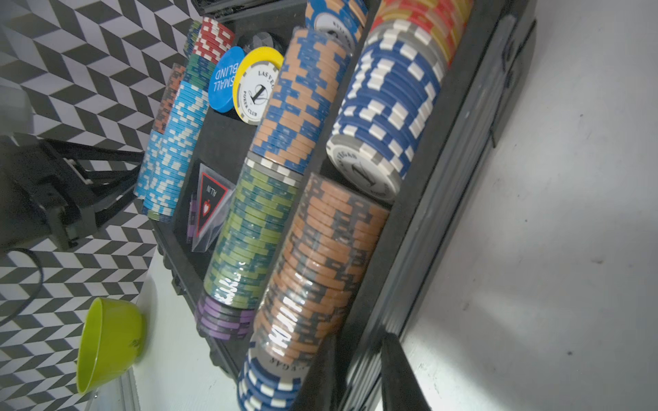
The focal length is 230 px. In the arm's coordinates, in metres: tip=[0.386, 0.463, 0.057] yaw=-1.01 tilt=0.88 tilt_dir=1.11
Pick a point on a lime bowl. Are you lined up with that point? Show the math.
Lime bowl: pixel (110, 341)
Spot straight below the gripper: (391, 323)
Error right in the image ≈ -0.379 m
Error up in the image ≈ -0.056 m
Image right, in the arm's axes = (cos(yaw), sin(yaw)) = (cos(-1.01), sin(-1.01)) = (0.532, -0.847)
Image up, in the arm's axes = (-sin(yaw), cos(yaw)) = (0.847, 0.532)
Move = error right * image right + error up * image up = -0.379 * (0.532, -0.847) + (-0.056) * (0.847, 0.532) = (-0.249, 0.291) m
Target = tip + move = (0.386, 0.463) + (-0.249, 0.291) = (0.137, 0.754) m
Length of the move = sqrt((-0.249)^2 + 0.291^2) = 0.383 m
Lined up (within 0.02 m)? 0.383 >= 0.02, so no
